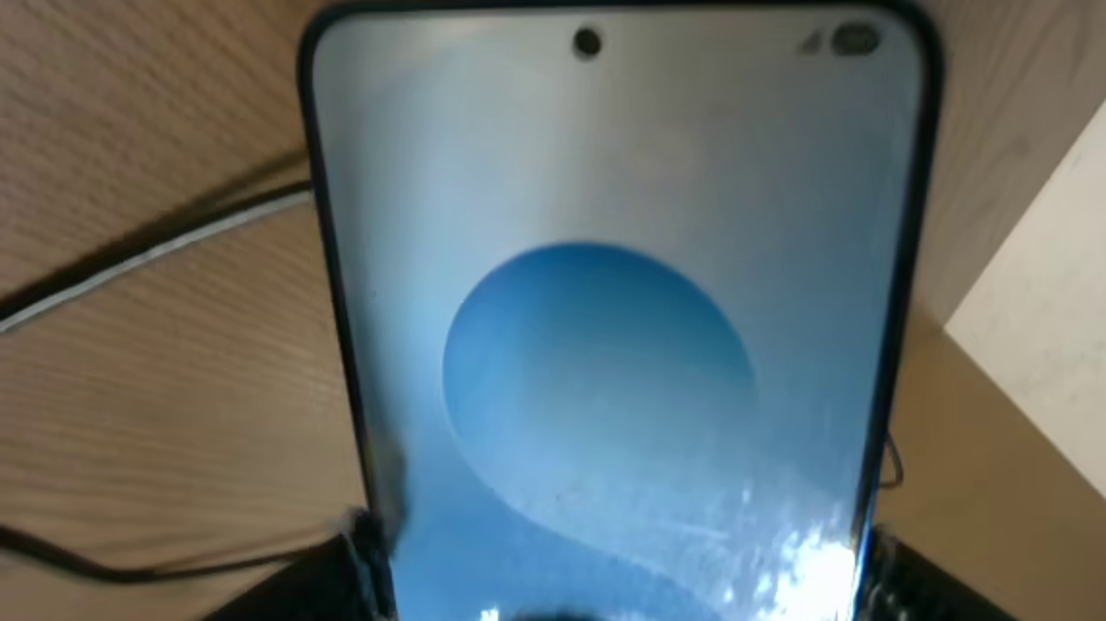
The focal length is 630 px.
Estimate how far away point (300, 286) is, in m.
0.166
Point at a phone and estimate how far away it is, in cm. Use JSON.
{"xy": [620, 170], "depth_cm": 7.3}
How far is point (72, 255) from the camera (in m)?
0.125
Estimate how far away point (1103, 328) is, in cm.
57.9
